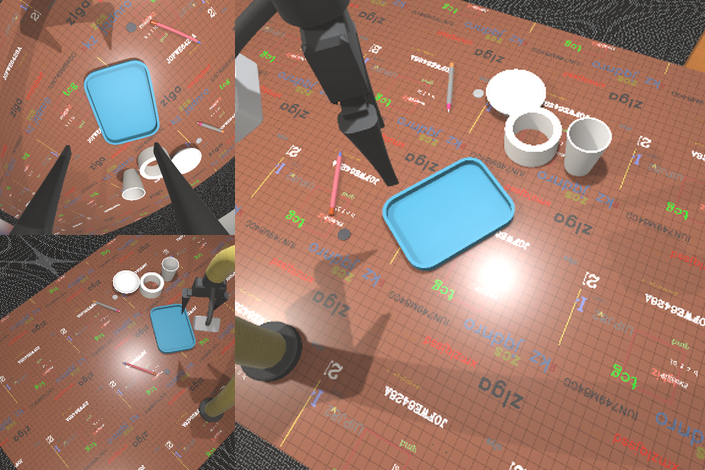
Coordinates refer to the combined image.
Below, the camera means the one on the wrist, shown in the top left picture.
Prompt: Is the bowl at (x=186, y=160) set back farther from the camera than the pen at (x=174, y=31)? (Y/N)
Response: Y

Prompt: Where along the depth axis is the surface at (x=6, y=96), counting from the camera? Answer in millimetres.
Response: 366 millimetres

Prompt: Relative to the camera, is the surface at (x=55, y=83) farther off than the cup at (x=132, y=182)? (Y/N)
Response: N

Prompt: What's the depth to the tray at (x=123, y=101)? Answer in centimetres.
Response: 39.0 centimetres

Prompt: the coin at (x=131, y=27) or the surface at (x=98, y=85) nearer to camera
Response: the coin at (x=131, y=27)

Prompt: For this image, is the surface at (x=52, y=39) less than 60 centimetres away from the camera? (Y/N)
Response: Y

